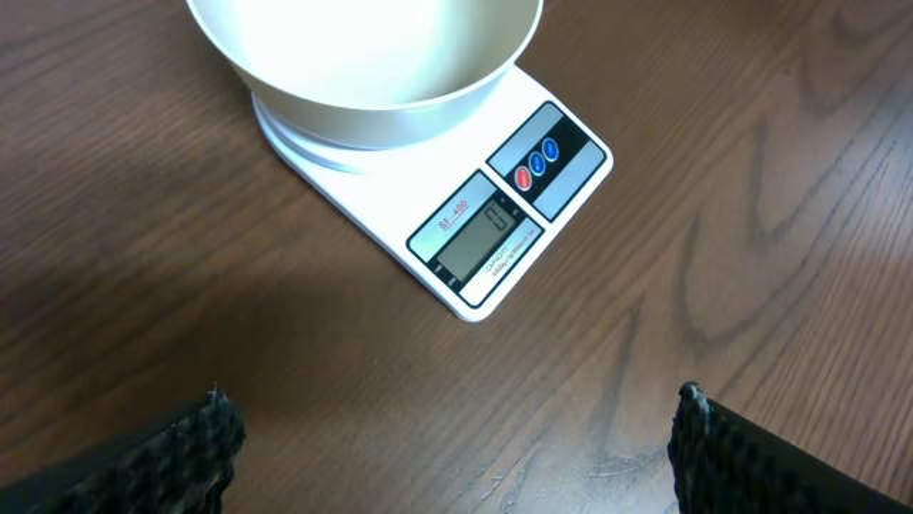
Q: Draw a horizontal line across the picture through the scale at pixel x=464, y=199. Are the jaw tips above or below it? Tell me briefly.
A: The jaw tips appear below the scale at pixel x=464, y=199 in the picture.
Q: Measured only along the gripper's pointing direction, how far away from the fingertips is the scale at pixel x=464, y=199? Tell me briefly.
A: Looks like 0.190 m.
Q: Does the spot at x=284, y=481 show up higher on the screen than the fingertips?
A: No.
